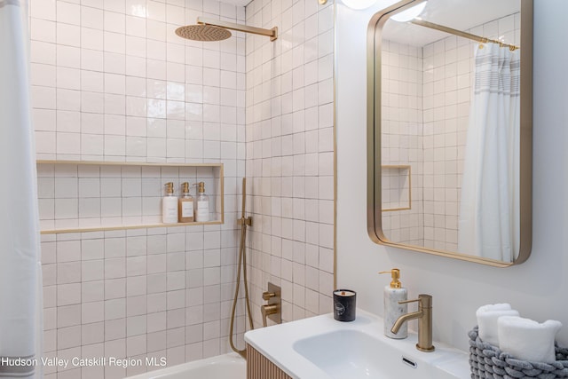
(1) How long is it, the toiletry bottle at pixel [394, 305] (m)?
Solution: 0.20 m
(2) What gripper opening do I need for the rolled white towel at pixel [528, 338] (m)?
Solution: 0.12 m
(3) depth of the shower hose at pixel [245, 280]
Report lengths in m.
Solution: 2.60 m
(4) Is the toiletry bottle at pixel [394, 305]'s width bigger than 0.1 m? (Y/N)
Solution: N
(5) Which is nearer to us in this shot, the toiletry bottle at pixel [394, 305] or the rolled white towel at pixel [528, 338]?
Solution: the rolled white towel
